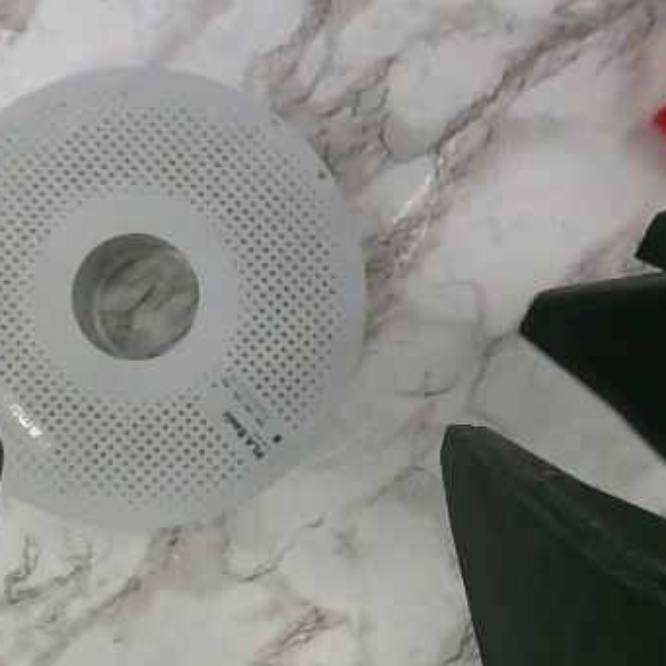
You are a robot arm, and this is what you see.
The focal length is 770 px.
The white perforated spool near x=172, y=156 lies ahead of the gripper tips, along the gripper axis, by 195 mm.
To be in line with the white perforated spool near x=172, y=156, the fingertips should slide 31 mm to the left.
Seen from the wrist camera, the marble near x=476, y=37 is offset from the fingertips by 121 mm to the right.
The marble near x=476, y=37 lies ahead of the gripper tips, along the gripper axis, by 300 mm.
